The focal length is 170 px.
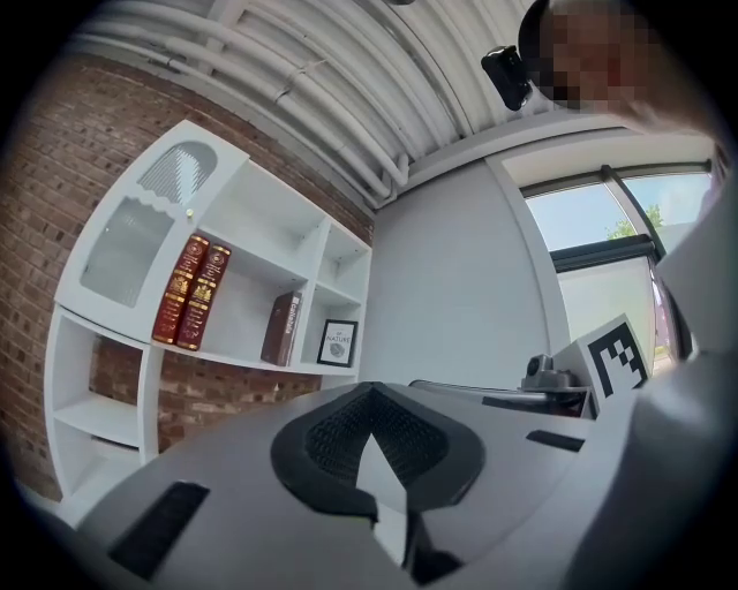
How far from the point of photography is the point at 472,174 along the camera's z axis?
3.357 feet

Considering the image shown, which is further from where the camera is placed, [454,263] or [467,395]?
[454,263]

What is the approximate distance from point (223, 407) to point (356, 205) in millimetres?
1605

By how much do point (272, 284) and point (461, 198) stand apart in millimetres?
1253

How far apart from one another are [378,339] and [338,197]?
1.100 metres

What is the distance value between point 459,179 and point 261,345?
162.4cm

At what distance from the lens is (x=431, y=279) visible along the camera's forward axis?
979 millimetres

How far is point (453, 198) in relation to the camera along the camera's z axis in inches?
41.83

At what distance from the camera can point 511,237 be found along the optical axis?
74.6cm

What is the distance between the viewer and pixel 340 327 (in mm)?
763

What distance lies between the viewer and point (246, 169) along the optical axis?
0.483 metres

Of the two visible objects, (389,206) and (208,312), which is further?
(389,206)

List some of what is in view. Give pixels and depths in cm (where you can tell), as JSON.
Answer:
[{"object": "red books", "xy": [193, 290]}, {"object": "dark book", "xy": [284, 327], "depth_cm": 50.5}]

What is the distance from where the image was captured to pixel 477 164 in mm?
1015

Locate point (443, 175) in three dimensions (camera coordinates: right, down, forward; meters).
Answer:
(0.601, -0.978, 1.195)

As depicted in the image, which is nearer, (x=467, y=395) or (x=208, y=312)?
(x=467, y=395)

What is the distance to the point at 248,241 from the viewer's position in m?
0.653

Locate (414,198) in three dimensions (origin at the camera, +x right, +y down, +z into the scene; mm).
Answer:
(371, -801, 1310)
